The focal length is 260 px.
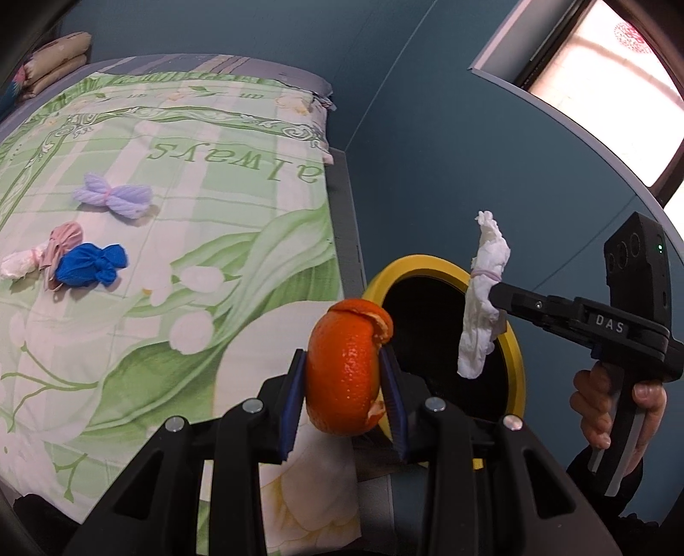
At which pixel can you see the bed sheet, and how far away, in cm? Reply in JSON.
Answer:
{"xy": [222, 179], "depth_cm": 36.0}

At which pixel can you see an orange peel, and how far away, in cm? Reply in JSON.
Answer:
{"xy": [346, 368], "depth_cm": 9.3}

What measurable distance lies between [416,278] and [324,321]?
0.251 meters

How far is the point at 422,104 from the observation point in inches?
31.91

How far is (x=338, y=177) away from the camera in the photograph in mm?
1400

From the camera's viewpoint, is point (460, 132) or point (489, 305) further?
point (460, 132)

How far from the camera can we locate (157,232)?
0.891ft

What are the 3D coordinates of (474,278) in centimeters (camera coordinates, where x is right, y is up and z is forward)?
(10.2, 1.0, 18.6)

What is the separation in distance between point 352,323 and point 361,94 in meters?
1.694

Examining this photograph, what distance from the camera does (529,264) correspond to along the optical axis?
0.404 metres

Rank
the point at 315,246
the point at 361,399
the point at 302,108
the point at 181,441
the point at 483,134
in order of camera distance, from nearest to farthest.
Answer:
1. the point at 181,441
2. the point at 361,399
3. the point at 315,246
4. the point at 483,134
5. the point at 302,108

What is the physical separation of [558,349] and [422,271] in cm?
28.7

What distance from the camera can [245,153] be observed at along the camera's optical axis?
41.3 centimetres

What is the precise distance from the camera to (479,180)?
1.794ft

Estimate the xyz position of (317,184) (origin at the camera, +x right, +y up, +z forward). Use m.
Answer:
(-0.046, 0.195, 0.456)

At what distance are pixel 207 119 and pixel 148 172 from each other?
0.223 meters

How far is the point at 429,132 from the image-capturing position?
2.483 feet

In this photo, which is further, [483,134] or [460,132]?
[460,132]

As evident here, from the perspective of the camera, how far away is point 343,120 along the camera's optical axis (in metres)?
1.430
